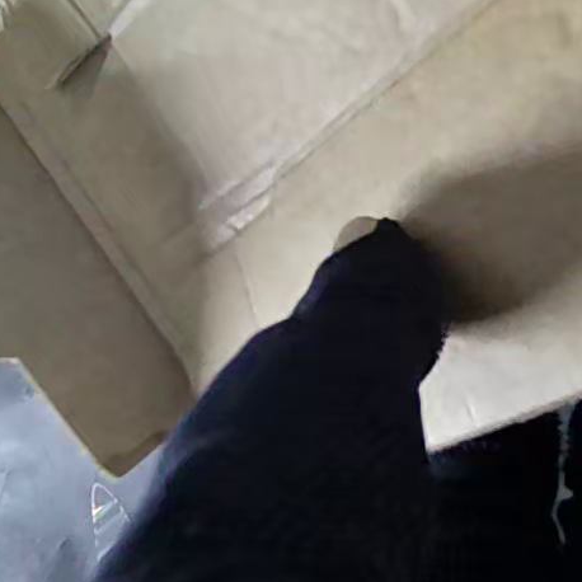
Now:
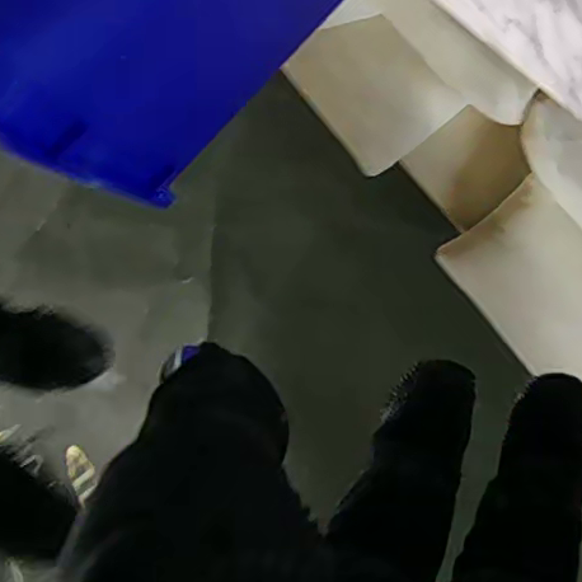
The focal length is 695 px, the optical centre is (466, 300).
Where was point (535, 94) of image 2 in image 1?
out of view
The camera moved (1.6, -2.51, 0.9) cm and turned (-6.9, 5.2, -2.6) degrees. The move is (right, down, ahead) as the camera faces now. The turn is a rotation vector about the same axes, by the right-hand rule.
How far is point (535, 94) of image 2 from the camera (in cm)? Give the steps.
In image 1: out of view, so can't triangulate
Depth ≈ 79.4 cm
